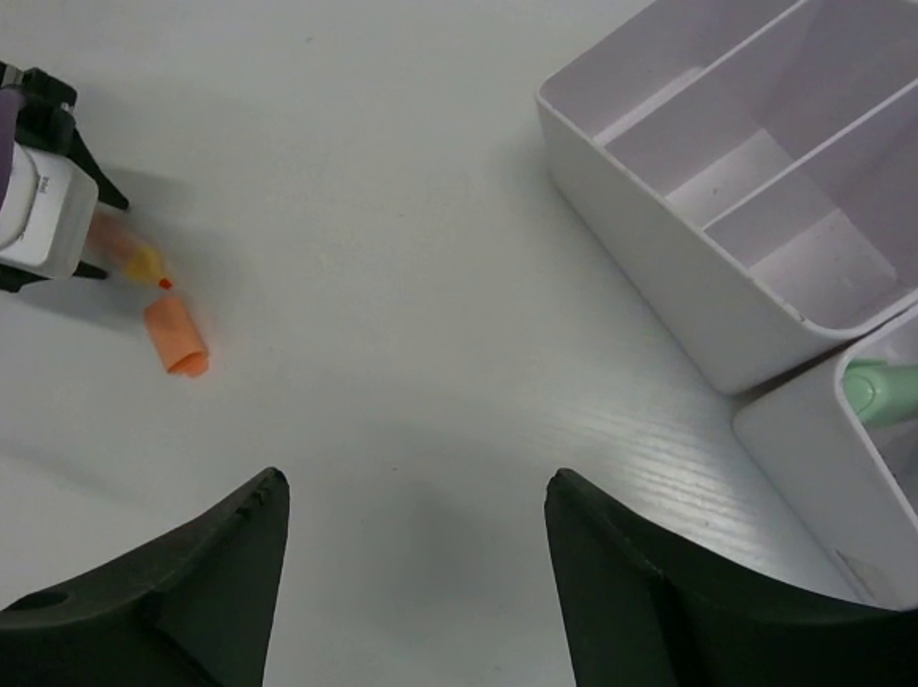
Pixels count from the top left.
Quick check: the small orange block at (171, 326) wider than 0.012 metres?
Yep

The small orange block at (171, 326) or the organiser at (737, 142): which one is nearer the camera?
The organiser

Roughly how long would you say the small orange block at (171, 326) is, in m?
0.045 metres

